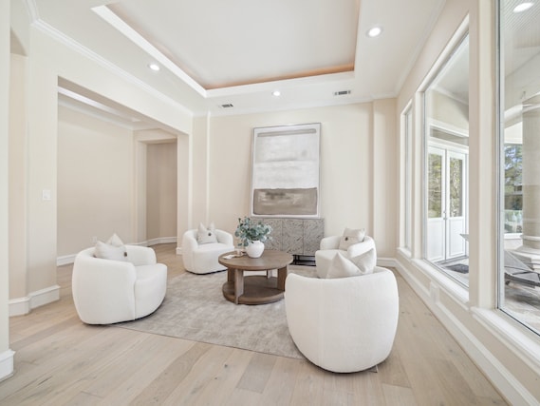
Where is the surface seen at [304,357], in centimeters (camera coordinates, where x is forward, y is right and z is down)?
(187, 26, 118)

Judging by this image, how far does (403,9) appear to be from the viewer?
2416 millimetres

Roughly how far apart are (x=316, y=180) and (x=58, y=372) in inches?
166

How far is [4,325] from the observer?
174cm

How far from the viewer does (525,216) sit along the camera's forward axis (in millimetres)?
1506

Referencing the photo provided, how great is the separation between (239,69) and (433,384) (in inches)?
181

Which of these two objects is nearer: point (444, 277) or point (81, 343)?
point (81, 343)

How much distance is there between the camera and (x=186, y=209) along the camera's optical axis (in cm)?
556

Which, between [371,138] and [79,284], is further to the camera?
[371,138]

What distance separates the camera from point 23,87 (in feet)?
8.91

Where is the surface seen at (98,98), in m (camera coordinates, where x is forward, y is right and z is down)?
(3.64, -2.47, -1.51)

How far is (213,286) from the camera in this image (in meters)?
3.42

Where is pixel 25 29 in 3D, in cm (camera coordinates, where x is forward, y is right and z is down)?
(264, -253, -179)

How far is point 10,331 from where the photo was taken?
91.5 inches

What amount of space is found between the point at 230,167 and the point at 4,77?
12.6ft

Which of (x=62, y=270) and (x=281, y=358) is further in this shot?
(x=62, y=270)

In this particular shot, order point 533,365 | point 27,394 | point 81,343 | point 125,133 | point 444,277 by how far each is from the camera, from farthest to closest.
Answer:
1. point 125,133
2. point 444,277
3. point 81,343
4. point 27,394
5. point 533,365

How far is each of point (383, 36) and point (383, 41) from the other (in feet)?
0.34

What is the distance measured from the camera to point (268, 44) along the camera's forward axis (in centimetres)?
346

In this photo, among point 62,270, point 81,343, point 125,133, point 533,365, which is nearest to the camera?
point 533,365

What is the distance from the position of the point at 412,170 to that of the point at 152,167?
20.6 ft

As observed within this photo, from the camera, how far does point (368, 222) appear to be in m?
4.66

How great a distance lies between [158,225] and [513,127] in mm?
7291
